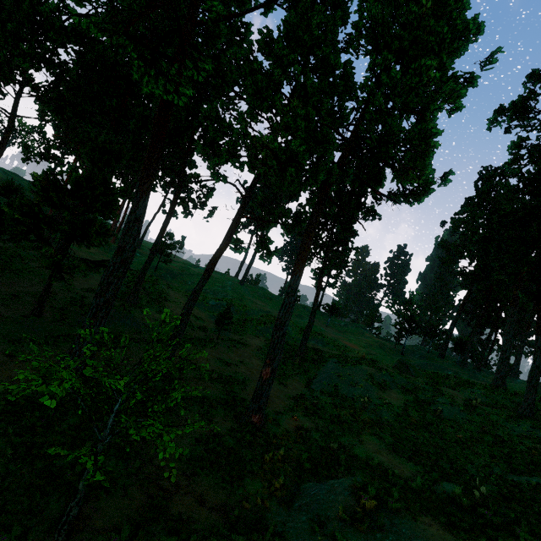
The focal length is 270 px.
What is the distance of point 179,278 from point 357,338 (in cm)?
3049

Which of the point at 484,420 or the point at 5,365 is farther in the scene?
the point at 484,420

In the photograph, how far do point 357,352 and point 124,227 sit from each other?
108ft

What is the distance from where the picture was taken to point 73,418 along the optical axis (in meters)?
9.85

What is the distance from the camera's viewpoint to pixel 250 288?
53.5 meters

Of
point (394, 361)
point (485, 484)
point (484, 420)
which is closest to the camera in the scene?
point (485, 484)

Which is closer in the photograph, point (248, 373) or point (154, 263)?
point (248, 373)

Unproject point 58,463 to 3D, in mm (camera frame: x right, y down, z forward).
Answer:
(-6220, 5673, 7945)

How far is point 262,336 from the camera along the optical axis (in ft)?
106

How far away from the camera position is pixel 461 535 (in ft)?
23.5

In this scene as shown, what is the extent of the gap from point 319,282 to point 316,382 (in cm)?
915

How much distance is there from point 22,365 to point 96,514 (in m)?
7.97

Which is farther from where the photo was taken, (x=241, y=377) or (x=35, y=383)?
(x=241, y=377)

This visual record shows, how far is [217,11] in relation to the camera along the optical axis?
11.4 metres

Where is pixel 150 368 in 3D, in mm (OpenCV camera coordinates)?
(-2705, 2192, 6074)

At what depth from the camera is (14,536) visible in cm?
579

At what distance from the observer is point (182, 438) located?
35.6 feet

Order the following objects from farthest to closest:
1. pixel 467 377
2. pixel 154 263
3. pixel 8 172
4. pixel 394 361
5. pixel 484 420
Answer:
pixel 8 172 > pixel 154 263 > pixel 394 361 > pixel 467 377 > pixel 484 420

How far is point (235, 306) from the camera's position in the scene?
37.0m

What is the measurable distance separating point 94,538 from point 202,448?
4.43m

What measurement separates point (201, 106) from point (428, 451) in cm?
2674

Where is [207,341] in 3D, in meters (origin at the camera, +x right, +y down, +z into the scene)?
(-5.55, 6.30, 23.84)

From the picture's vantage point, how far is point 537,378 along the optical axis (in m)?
19.9
